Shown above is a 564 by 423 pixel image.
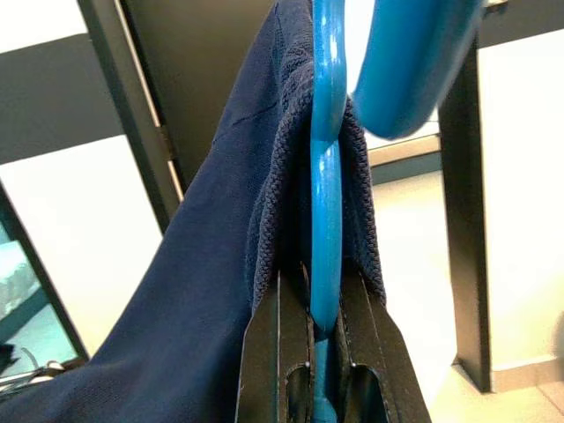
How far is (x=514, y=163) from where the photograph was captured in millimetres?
803

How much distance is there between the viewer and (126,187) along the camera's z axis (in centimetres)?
83.4

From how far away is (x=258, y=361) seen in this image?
0.07 m

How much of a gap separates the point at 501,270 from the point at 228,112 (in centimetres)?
92.2

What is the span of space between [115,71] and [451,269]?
98.7 cm

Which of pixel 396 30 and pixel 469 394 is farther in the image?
pixel 469 394

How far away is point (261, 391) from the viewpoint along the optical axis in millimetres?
61

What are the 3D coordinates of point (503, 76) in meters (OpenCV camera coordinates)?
(0.481, -0.273, 0.758)

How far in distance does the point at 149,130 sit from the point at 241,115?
2.642ft

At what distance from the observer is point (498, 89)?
76.4cm

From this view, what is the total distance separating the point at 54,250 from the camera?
85.8cm

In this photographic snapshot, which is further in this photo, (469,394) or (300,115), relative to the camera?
(469,394)

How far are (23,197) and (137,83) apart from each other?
14.82 inches

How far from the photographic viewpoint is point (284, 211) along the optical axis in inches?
3.33

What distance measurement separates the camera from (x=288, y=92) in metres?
0.10

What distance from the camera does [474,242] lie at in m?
0.86

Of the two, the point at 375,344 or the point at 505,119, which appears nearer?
the point at 375,344

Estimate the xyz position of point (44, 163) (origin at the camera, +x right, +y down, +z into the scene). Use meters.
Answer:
(-0.530, -0.090, 0.803)

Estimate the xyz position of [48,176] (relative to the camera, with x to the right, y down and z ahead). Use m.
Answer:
(-0.527, -0.061, 0.810)

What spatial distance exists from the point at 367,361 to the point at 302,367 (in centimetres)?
1.2

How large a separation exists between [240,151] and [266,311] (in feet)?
0.28
